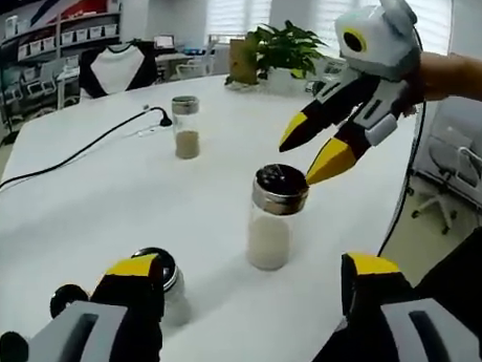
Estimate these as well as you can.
Does the seasoning bottle near (x=279, y=186) measure less than 2 cm from side to side? no
